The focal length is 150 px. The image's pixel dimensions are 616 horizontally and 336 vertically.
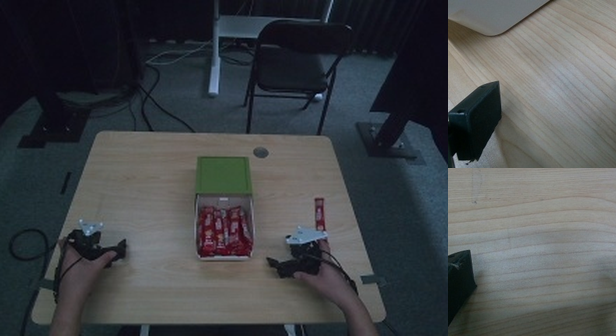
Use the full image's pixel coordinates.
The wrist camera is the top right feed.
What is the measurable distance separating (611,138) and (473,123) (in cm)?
7.8

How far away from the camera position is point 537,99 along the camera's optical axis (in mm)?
105

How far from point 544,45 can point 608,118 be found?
0.247 feet

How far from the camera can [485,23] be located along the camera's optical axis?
0.118 meters

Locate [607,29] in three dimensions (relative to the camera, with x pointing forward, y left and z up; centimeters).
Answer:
(13.1, -6.8, 5.0)

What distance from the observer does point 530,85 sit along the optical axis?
11.1 centimetres

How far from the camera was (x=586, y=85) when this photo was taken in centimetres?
10.7

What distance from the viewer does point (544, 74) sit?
0.114 m

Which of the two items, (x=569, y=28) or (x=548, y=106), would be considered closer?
(x=548, y=106)

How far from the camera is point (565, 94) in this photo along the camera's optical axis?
10.5 cm

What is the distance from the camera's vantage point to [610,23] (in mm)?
134

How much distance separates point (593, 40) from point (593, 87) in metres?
0.045

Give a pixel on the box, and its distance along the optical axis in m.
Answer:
[488, 16], 0.115 m

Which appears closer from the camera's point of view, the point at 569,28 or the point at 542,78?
the point at 542,78

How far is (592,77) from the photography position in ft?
0.360

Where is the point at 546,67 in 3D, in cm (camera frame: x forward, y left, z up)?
(11.7, -1.1, 1.3)

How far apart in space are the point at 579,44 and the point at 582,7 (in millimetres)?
49

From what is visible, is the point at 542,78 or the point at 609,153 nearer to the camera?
the point at 609,153
